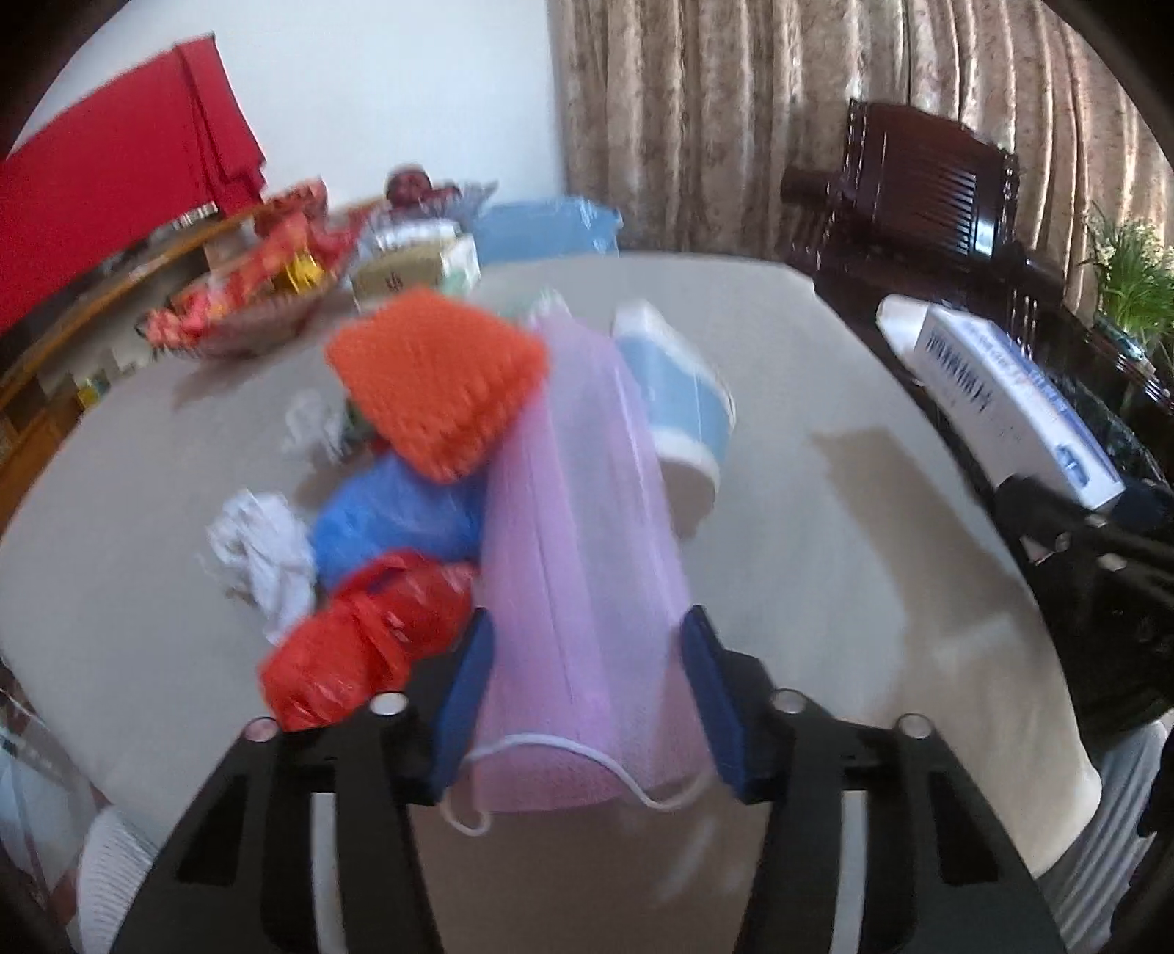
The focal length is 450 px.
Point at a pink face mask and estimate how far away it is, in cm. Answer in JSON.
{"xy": [588, 713], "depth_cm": 10.4}
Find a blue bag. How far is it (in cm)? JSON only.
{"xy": [389, 508], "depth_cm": 14.5}
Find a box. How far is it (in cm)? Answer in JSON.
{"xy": [446, 266], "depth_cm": 37.6}
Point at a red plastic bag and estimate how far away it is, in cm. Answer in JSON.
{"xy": [401, 610], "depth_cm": 12.8}
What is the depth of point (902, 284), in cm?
89.3
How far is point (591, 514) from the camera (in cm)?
13.2
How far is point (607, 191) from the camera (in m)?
1.956
